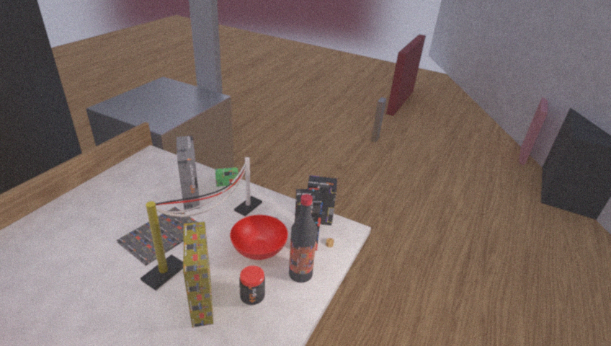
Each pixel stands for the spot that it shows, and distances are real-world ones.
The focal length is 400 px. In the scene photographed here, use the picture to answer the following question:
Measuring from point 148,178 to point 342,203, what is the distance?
1.524m

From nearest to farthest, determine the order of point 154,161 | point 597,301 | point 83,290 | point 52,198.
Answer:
point 83,290 < point 52,198 < point 154,161 < point 597,301

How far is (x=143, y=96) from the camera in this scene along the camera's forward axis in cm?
257.1

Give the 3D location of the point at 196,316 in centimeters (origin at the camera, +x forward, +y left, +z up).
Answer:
(105.8, 28.7, -37.6)

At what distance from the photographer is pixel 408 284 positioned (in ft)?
7.454

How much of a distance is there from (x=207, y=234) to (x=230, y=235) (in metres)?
0.135

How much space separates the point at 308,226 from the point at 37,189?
99.1cm

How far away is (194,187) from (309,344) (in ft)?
3.296

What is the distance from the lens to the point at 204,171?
1.685 metres

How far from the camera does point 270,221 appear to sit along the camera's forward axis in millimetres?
1377

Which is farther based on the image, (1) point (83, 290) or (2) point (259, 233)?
(2) point (259, 233)

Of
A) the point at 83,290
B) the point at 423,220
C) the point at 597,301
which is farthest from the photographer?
the point at 423,220

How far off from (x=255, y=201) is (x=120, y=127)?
1.240 metres

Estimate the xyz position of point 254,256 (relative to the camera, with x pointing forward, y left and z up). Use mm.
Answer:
(1230, 155, -254)

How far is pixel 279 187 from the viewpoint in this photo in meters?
2.958

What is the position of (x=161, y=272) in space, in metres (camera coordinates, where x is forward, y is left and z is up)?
(1.210, 0.434, -0.300)

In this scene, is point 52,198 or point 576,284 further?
point 576,284

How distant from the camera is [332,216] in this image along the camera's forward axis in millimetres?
1429

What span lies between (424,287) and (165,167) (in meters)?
1.527

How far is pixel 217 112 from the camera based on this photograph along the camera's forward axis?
2.579m

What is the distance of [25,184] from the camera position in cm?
137.2

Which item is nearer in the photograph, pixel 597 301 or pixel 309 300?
pixel 309 300

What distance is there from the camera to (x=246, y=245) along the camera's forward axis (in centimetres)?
133.9
